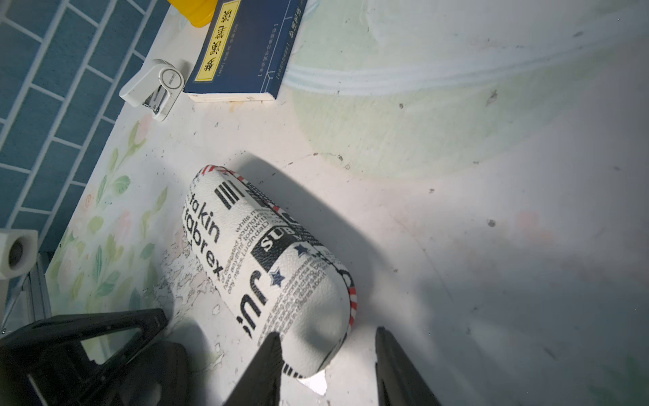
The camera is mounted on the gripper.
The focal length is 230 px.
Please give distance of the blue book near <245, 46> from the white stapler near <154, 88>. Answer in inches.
5.6 inches
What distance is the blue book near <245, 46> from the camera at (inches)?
Around 8.9 inches.
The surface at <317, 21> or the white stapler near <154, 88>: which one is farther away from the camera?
The white stapler near <154, 88>, by depth.
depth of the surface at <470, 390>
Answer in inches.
Somewhere near 4.0 inches.
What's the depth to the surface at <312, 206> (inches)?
It's about 6.4 inches away.
